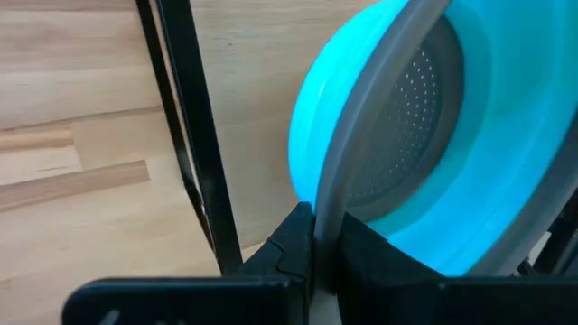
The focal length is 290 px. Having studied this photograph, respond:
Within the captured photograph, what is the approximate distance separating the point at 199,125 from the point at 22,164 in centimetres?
22.2

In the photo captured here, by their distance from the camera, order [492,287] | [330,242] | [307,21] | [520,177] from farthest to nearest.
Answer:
[520,177]
[307,21]
[330,242]
[492,287]

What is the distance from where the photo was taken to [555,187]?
181 mm

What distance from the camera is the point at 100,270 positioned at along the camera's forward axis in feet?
0.978

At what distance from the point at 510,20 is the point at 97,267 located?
0.390m

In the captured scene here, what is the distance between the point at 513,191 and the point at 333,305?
170 millimetres

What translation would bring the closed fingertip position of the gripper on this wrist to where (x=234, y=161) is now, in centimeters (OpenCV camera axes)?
(-4.4, -2.2, 6.4)

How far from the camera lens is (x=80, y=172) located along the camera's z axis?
0.266 m

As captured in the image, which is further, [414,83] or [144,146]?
[144,146]

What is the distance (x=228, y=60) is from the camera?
156 millimetres

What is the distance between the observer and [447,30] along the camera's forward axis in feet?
0.534

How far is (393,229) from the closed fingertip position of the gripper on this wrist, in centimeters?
11.0

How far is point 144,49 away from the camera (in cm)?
26.0

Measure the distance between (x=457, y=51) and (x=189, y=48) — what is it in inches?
6.09

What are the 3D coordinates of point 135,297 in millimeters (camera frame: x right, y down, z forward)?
(-19, 16, 35)

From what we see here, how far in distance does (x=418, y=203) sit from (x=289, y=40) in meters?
0.142

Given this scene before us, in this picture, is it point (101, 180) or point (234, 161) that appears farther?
point (101, 180)

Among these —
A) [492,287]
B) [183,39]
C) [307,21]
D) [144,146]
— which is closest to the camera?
[492,287]

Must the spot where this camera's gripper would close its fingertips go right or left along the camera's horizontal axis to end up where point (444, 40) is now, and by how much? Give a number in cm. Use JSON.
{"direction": "right", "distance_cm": 7.8}

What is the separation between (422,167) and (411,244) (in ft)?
0.182

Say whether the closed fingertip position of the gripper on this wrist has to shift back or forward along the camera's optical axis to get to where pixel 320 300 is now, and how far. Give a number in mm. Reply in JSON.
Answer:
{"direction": "back", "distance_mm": 20}

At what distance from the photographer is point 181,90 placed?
4.78 inches

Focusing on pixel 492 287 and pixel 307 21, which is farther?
pixel 307 21

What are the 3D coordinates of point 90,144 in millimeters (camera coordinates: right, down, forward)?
(-182, -19, 263)

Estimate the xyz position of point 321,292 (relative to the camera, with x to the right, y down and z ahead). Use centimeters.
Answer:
(0.9, 3.9, 8.8)

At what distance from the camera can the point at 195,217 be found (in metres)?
0.328

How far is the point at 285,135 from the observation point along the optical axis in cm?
18.4
